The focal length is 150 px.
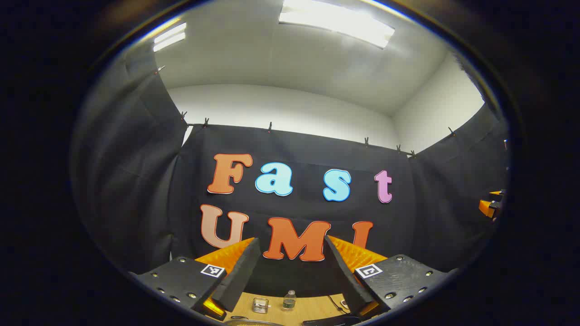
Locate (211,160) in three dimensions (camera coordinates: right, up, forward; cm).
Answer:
(-40.4, 3.3, 67.3)

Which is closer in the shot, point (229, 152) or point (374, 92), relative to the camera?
point (229, 152)

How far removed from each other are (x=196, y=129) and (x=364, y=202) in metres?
1.068

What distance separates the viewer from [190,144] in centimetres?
68.7

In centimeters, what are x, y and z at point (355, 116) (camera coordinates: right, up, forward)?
(89.9, 75.9, 172.5)

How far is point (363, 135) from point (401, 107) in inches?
39.27

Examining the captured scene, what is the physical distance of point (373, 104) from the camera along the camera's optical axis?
1.763 meters

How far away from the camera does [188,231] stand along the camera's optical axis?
1.841ft

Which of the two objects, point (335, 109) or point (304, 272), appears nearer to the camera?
point (304, 272)

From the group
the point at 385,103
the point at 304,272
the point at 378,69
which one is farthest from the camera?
the point at 385,103

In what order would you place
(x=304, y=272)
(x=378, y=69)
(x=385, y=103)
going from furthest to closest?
(x=385, y=103), (x=378, y=69), (x=304, y=272)

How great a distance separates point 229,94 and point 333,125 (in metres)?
1.502

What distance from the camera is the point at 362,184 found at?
2.237ft

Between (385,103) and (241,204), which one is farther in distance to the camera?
(385,103)

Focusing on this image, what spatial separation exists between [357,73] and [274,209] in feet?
6.488

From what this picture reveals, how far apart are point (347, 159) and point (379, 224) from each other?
447 mm

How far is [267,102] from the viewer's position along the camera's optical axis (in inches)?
66.71

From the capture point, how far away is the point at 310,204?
0.632m

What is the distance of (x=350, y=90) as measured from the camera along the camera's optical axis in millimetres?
1673

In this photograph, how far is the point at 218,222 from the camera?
1.914ft

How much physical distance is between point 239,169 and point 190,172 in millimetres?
287

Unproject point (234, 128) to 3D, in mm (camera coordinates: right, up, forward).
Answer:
(-317, 243, 776)

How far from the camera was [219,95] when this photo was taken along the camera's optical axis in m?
1.684
